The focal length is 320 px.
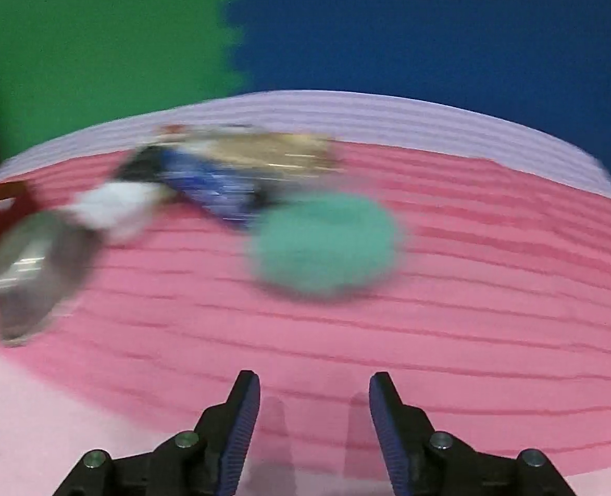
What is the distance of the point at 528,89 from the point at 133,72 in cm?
62.1

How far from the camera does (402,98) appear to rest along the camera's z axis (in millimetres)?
410

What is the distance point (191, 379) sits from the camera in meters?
0.141

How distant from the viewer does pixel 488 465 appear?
5.9 cm

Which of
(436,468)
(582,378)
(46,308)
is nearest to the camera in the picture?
(436,468)

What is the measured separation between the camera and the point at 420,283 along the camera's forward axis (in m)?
0.177

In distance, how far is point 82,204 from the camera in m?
0.216

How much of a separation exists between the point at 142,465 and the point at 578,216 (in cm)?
36.4

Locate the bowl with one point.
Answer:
(32, 266)

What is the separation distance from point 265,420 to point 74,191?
13.87 inches

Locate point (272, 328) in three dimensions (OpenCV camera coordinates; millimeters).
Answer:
(-17, 41, 161)

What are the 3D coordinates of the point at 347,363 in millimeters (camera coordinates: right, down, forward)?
(20, 55, 144)

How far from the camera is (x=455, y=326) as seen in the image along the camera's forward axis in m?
0.154

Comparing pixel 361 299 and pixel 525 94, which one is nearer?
pixel 361 299

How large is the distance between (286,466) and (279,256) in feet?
0.329

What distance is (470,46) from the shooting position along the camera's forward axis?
33.2cm

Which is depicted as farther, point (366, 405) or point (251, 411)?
point (366, 405)

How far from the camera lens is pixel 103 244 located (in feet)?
0.733
